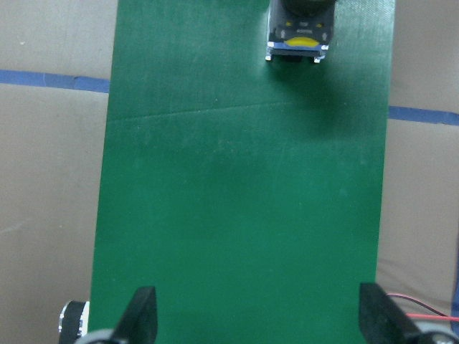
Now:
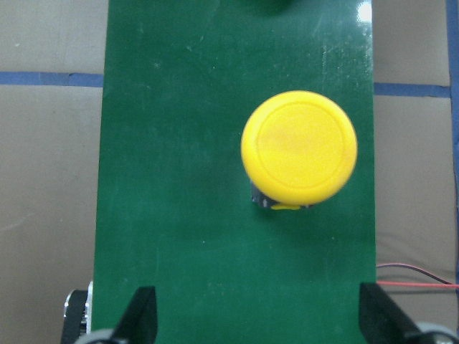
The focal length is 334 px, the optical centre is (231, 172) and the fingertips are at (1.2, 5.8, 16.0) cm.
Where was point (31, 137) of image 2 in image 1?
[33, 140]
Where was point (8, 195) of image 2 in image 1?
[7, 197]
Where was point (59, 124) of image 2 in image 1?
[62, 128]
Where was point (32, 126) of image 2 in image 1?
[34, 129]
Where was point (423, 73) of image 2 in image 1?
[438, 99]
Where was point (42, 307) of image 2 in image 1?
[38, 312]
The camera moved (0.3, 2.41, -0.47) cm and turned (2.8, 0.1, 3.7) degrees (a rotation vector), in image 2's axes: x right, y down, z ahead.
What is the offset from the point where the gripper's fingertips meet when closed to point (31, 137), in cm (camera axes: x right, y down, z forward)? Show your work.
In image 1: (33, 140)
Lens distortion: small
Corrected for the turn = (33, 140) rotated by (-2.8, -0.1, -3.7) degrees = (32, 169)
Shift in y = 169 - 137 = 32 px
Pixels from centre = 169 - 172 = -3 px
Depth = (focal length × move down - pixels from centre × move ahead) / shift = (334 × 2.41 - (-3) × (-0.47)) / 32 = (804.94 - 1.41) / 32 = 803.53 / 32 = 25.1 cm
Right of the camera = (x - centre x) × depth / focal length = (31 - 231) × 25.1 / 334 = -15.0 cm
Down from the camera = (y - centre y) × depth / focal length = (137 - 172) × 25.1 / 334 = -2.6 cm
Offset = (right, down, depth) - fingertips = (-15.0, -2.6, 25.1) - (1.2, 5.8, 16.0) = (-16.2, -8.4, 9.1) cm
Between the fingers? no
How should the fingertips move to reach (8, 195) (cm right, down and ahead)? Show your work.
In image 1: (7, 197)
Lens distortion: small
Corrected for the turn = (7, 197) rotated by (-2.8, -0.1, -3.7) degrees = (7, 228)
Shift in y = 228 - 195 = 33 px
Pixels from centre = 228 - 172 = 56 px
Depth = (focal length × move down - pixels from centre × move ahead) / shift = (334 × 2.41 - 56 × (-0.47)) / 33 = (804.94 - (-26.32)) / 33 = 831.26 / 33 = 25.2 cm
Right of the camera = (x - centre x) × depth / focal length = (8 - 231) × 25.2 / 334 = -16.8 cm
Down from the camera = (y - centre y) × depth / focal length = (195 - 172) × 25.2 / 334 = 1.7 cm
Offset = (right, down, depth) - fingertips = (-16.8, 1.7, 25.2) - (1.2, 5.8, 16.0) = (-18.0, -4.1, 9.2) cm
Between the fingers? no
